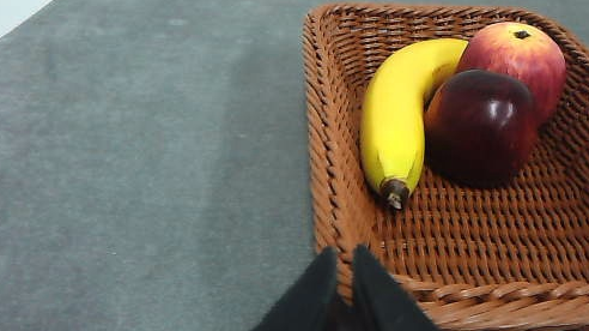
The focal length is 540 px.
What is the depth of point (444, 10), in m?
0.430
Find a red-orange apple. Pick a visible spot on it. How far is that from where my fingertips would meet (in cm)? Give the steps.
Where the fingertips would meet: pixel (349, 262), depth ≈ 12.3 cm
Red-orange apple: pixel (516, 59), depth ≈ 34.0 cm
Forward = object depth - fingertip depth = 34.0 - 12.3 = 21.7 cm
Right of the fingertips ≈ 10.6 cm
Down from the fingertips ≈ -7.4 cm
Straight-line distance = √(forward² + right² + down²) = √(21.7² + 10.6² + (-7.4)²) = 25.3 cm
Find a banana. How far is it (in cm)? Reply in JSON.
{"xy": [399, 113], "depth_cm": 32.1}
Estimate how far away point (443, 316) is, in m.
0.188
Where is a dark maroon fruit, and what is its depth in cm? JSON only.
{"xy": [480, 125], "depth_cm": 30.1}
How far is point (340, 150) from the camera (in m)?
0.272
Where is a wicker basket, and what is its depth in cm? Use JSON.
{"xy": [516, 288], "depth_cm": 19.7}
